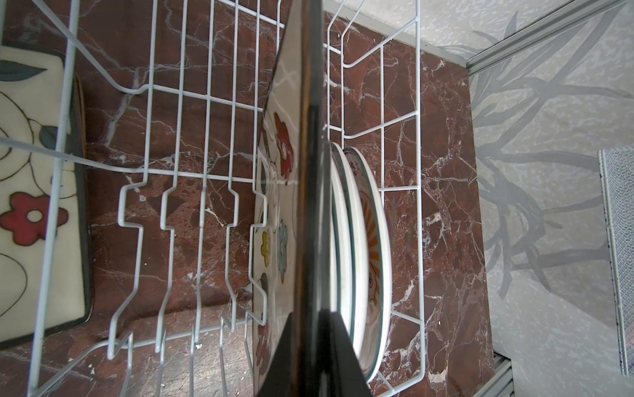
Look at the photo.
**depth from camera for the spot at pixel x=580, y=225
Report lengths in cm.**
Around 46.3 cm

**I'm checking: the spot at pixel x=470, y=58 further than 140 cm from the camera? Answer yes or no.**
No

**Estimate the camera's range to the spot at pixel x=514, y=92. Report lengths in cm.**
Around 54.0 cm

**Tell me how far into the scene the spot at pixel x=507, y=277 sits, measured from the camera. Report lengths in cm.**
Around 57.4 cm

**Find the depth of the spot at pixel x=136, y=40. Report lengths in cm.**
Around 23.1 cm

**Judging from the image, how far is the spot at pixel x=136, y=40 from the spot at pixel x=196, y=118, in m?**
Around 0.088 m

